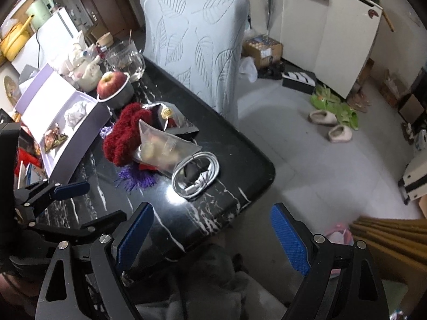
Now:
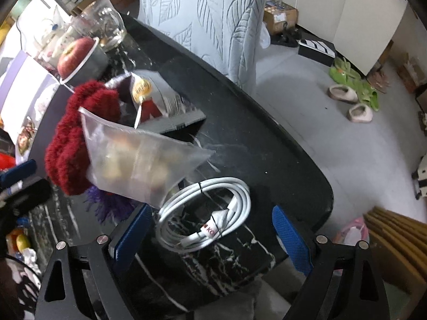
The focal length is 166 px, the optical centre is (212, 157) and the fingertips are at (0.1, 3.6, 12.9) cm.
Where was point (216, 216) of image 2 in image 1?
[202, 173]
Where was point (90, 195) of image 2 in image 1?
[121, 174]
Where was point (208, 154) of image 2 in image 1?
[199, 148]
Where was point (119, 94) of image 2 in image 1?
[152, 113]
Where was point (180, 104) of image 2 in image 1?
[185, 122]
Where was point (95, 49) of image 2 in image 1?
[127, 81]
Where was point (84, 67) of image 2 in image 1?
[120, 93]
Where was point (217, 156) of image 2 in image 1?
[204, 148]
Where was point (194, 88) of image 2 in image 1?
[193, 113]
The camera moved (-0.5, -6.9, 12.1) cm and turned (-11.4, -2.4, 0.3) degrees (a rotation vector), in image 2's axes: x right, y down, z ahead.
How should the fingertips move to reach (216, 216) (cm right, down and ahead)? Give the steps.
In image 1: (202, 173)
Lens distortion: small
With the camera's turn undone = (202, 173) rotated by (11.4, 2.4, -0.3) degrees = (209, 140)
Shift in y = 140 − 216 = -76 px
Pixels from centre = 140 − 157 = -17 px
Depth = (focal length × move down − pixels from centre × move ahead) ÷ shift = (166 × (-6.9) − (-17) × 12.1) ÷ (-76) = (-1145.4 − (-205.7)) ÷ (-76) = -939.7 ÷ (-76) = 12.4 cm
Right of the camera = (x − centre x) × depth ÷ focal length = (216 − 212) × 12.4 ÷ 166 = 0.3 cm
Down from the camera = (y − centre y) × depth ÷ focal length = (216 − 157) × 12.4 ÷ 166 = 4.4 cm
From the fingertips = (right, down, depth) − fingertips = (0.3, 4.4, 12.4) − (0.1, 3.6, 12.9) = (0.2, 0.8, -0.5) cm
Between the fingers? yes
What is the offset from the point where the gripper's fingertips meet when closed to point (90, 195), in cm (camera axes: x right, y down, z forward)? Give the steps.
In image 1: (121, 174)
Lens distortion: too large to triangulate
Depth ≈ 16.4 cm
Right of the camera ≈ -15.4 cm
Down from the camera ≈ 4.7 cm
From the fingertips = (right, down, depth) − fingertips = (-15.4, 4.7, 16.4) − (0.1, 3.6, 12.9) = (-15.5, 1.1, 3.5) cm
Between the fingers? no
